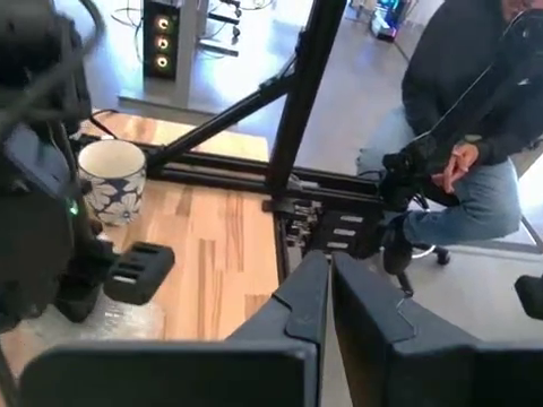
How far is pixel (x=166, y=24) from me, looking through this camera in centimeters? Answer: ~221.7 cm
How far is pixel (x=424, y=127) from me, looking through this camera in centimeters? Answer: ~111.6 cm
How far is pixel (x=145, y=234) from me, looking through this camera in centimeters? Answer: ~55.8 cm
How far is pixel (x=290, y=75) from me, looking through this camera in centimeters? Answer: ~52.5 cm
